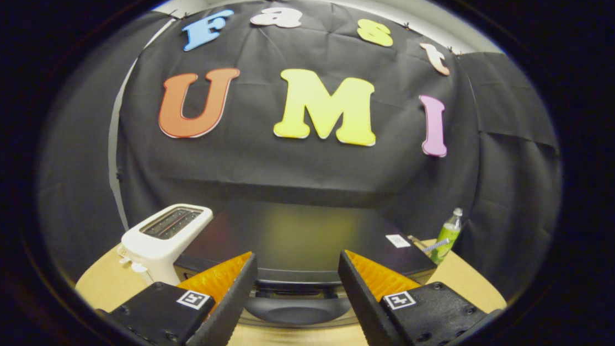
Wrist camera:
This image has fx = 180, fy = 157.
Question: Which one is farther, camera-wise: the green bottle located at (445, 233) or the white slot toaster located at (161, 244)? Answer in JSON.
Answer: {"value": "green bottle"}

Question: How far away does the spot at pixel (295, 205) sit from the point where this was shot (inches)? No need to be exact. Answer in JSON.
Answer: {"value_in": 14}

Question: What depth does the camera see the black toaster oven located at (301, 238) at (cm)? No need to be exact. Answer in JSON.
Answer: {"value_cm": 23}

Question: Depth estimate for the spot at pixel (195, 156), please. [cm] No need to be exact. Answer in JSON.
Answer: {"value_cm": 50}

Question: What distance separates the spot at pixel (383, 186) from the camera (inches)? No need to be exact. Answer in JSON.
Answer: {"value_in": 23}

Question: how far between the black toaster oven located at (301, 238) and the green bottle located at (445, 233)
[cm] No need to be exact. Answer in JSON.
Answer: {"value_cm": 42}

